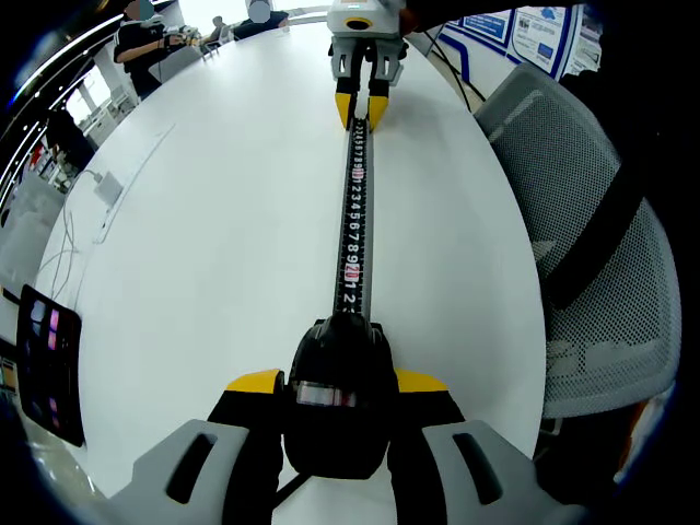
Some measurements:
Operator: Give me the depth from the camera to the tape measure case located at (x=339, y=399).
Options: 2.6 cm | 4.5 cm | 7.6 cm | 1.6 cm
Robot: 7.6 cm
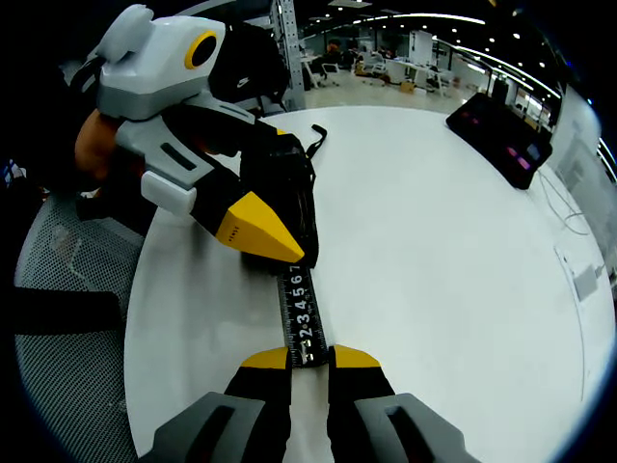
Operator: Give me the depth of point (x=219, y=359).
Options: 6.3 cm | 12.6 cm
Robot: 12.6 cm
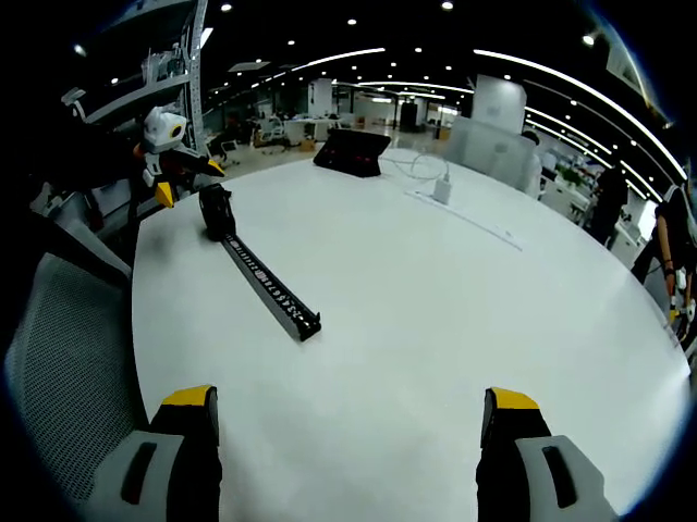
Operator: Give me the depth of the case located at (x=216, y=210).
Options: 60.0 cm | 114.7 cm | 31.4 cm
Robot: 31.4 cm
